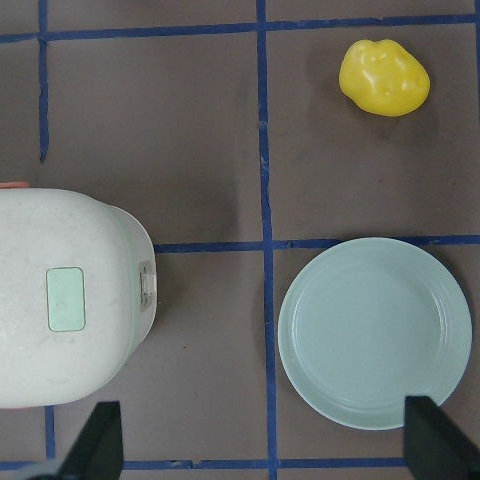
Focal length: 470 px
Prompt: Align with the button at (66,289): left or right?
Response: left

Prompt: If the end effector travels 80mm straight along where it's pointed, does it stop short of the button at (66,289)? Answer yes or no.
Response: yes

